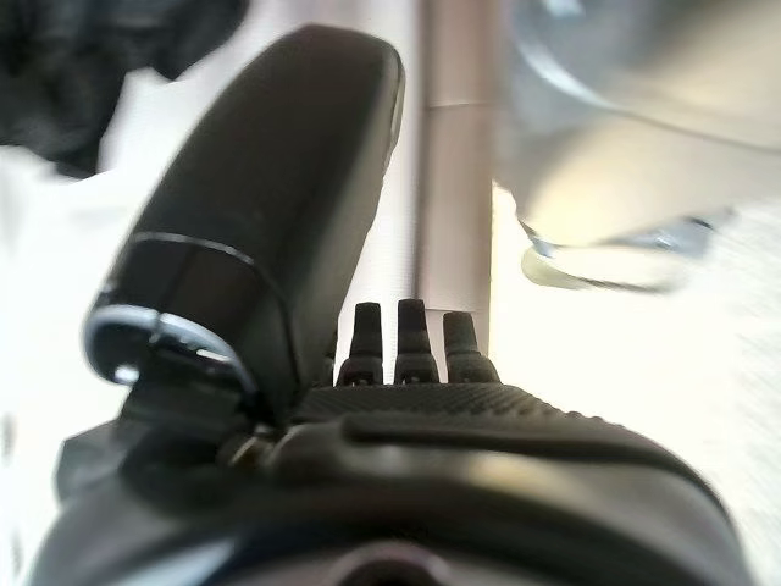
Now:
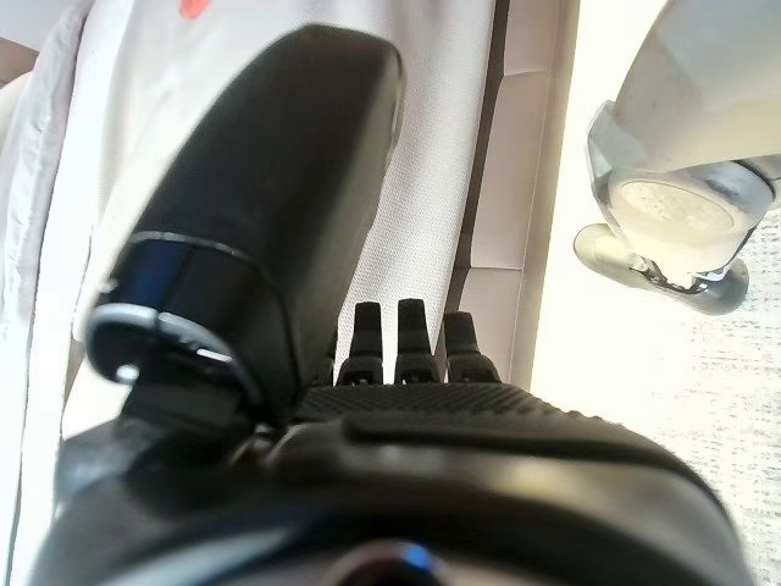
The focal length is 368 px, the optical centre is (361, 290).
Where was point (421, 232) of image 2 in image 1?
[365, 290]
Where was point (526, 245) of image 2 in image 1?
[466, 286]
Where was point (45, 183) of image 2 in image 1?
out of view
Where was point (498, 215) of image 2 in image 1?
[437, 259]
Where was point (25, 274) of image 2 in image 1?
out of view
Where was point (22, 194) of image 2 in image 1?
out of view
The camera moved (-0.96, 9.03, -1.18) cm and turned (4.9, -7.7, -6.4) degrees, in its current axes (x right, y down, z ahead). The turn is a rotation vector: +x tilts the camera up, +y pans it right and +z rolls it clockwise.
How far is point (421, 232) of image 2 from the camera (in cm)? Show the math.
Match in image 1: (365, 290)
Lens distortion: small
With the camera's turn undone = (365, 290) rotated by (-4.9, 7.7, 6.4) degrees = (413, 325)
Parallax in y = 325 - 232 = 93 px
Pixels from centre = 325 - 290 = 35 px
Depth = (focal length * move down - pixels from centre * move ahead) / parallax = (368 * 9.03 - 35 * (-1.18)) / 93 = (3323.04 - (-41.3)) / 93 = 3364.34 / 93 = 36.2 cm
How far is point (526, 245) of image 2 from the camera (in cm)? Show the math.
Match in image 1: (466, 286)
Lens distortion: small
With the camera's turn undone = (466, 286) rotated by (-4.9, 7.7, 6.4) degrees = (520, 333)
Parallax in y = 333 - 245 = 88 px
Pixels from centre = 333 - 290 = 43 px
Depth = (focal length * move down - pixels from centre * move ahead) / parallax = (368 * 9.03 - 43 * (-1.18)) / 88 = (3323.04 - (-50.74)) / 88 = 3373.78 / 88 = 38.3 cm
